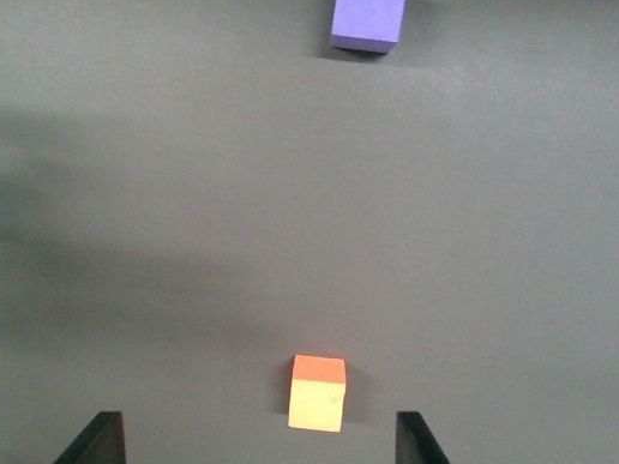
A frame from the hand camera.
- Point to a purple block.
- (370, 12)
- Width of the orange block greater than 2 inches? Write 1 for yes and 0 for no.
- 1
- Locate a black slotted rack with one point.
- black slotted rack not visible
